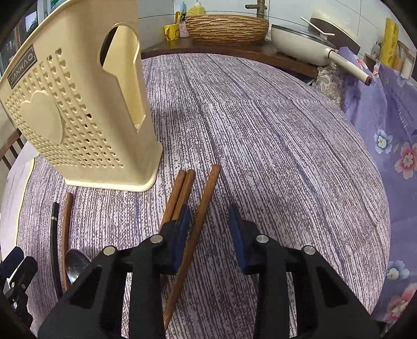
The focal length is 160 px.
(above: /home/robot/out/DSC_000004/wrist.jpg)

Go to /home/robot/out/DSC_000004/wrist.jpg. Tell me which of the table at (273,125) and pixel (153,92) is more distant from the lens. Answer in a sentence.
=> For the table at (273,125) versus pixel (153,92), the deeper object is pixel (153,92).
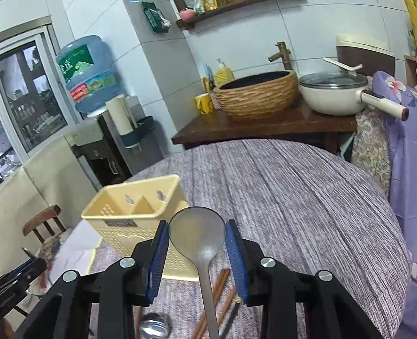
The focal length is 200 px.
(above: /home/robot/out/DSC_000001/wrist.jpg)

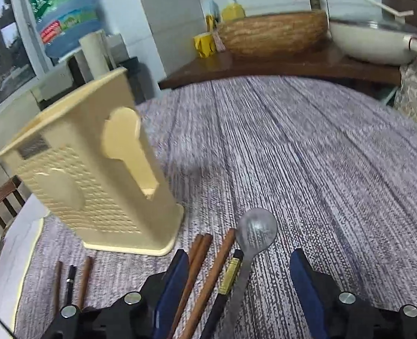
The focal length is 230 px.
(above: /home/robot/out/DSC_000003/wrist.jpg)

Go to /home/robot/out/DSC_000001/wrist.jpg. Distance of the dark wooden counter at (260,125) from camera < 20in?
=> No.
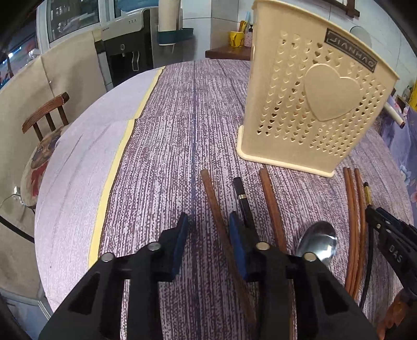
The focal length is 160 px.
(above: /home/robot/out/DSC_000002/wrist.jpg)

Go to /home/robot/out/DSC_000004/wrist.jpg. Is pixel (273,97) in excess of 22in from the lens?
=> No.
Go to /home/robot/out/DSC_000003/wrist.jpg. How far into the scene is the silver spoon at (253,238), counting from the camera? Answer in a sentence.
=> The silver spoon at (253,238) is at a depth of 7.4in.
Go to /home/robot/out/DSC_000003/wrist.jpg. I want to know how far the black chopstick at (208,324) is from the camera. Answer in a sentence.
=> The depth of the black chopstick at (208,324) is 5.5in.
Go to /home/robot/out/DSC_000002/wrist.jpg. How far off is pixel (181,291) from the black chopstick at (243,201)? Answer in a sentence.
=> Between the black chopstick at (243,201) and pixel (181,291), the distance is 3.5in.
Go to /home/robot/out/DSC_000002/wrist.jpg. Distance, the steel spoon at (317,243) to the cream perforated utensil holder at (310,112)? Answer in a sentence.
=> In the real scene, the steel spoon at (317,243) and the cream perforated utensil holder at (310,112) are separated by 4.1in, point to point.
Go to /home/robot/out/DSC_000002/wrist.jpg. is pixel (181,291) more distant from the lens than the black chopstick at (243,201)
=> No.
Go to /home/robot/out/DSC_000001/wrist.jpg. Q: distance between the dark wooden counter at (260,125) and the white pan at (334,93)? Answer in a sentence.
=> distance from the dark wooden counter at (260,125) to the white pan at (334,93) is roughly 11.6in
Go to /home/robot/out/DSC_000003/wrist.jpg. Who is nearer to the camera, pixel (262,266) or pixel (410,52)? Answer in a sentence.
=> In the comparison between pixel (262,266) and pixel (410,52), the closer to the camera is pixel (262,266).
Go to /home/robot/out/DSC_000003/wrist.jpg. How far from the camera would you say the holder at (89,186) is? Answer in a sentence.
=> Along the camera's viewing axis, the holder at (89,186) is 6.0in out.
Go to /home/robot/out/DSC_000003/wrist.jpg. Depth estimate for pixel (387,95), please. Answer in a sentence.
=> The estimated depth of pixel (387,95) from the camera is 18.3in.
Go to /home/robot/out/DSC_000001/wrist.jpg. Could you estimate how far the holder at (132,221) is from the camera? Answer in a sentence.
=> The estimated depth of the holder at (132,221) from the camera is 7.9in.
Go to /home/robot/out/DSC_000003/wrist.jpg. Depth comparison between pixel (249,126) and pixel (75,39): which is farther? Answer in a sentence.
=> Of the pair pixel (249,126) and pixel (75,39), the one farther out is pixel (75,39).
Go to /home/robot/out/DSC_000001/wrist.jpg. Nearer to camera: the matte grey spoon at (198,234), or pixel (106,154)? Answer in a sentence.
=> Comparing the matte grey spoon at (198,234) and pixel (106,154), the smaller distance from the camera belongs to the matte grey spoon at (198,234).
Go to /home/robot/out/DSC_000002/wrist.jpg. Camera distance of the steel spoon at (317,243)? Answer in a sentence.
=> The distance from the camera to the steel spoon at (317,243) is 3.7in.
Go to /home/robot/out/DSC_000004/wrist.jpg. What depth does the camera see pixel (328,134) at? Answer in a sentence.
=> The estimated depth of pixel (328,134) from the camera is 7.4in.
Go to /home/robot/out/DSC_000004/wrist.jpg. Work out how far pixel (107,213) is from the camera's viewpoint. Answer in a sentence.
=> Measured from the camera, pixel (107,213) is 4.9in away.
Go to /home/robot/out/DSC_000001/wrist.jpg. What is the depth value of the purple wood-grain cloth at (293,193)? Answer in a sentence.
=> The camera is separated from the purple wood-grain cloth at (293,193) by 14.3in.
